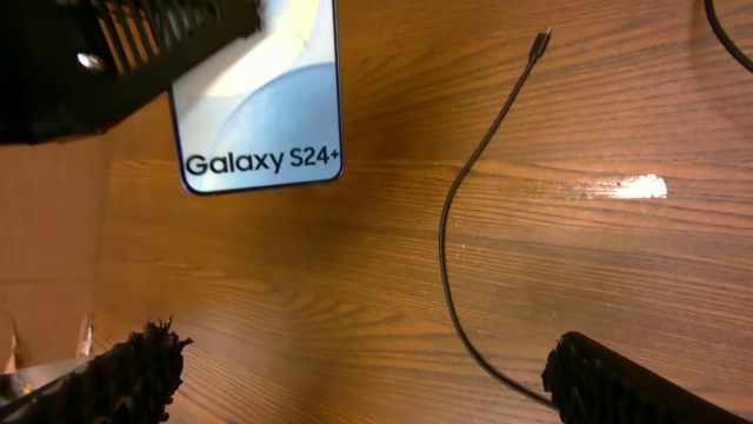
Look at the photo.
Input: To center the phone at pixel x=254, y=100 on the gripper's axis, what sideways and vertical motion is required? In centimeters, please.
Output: 5.4 centimeters left / 4.5 centimeters up
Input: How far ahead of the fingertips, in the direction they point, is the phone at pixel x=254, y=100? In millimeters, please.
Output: about 103 millimeters
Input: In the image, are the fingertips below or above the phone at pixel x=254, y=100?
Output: below
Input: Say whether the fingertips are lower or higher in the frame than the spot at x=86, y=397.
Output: higher
